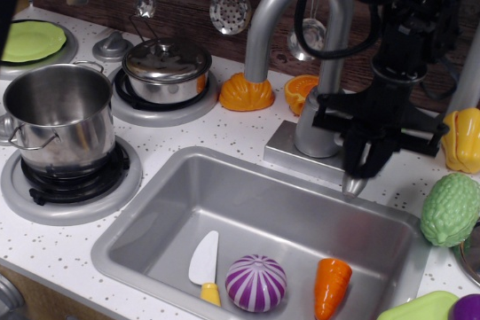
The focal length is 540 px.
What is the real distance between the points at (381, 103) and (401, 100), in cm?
1.4
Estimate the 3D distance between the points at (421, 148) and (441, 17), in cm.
12.3
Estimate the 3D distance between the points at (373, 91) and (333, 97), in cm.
3.9
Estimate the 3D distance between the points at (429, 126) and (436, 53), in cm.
6.6
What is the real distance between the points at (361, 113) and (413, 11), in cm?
8.3
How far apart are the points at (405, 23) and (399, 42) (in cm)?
1.2
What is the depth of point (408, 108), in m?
0.428
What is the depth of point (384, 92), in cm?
40.1
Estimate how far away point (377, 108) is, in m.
0.414
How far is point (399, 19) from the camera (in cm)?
36.7
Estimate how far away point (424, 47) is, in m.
0.366
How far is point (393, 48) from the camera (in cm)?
37.6
